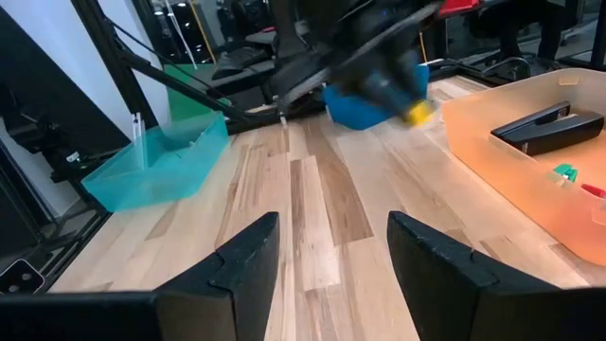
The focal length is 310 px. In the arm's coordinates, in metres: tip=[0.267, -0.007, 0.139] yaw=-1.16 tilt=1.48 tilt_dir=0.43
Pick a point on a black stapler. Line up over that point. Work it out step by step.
Black stapler: at (548, 128)
Spot straight below the gripper: below the image
Error right in the image ≈ 0.257 m
Error up in the image ≈ 0.260 m
Image right, in the arm's axes = (cos(yaw), sin(yaw)) = (cos(-1.16), sin(-1.16)) = (0.399, -0.917)
Image up, in the arm's axes = (-sin(yaw), cos(yaw)) = (0.917, 0.399)
Move = error right × image right + error up × image up = 0.257 × (0.399, -0.917) + 0.260 × (0.917, 0.399) = (0.341, -0.132) m
Target = tip + move = (0.267, -0.007) + (0.341, -0.132) = (0.608, -0.139) m
Distance to move = √(0.341² + (-0.132)²) = 0.366 m
Lined up already (within 0.02 m)? 0.366 ≥ 0.02, so no
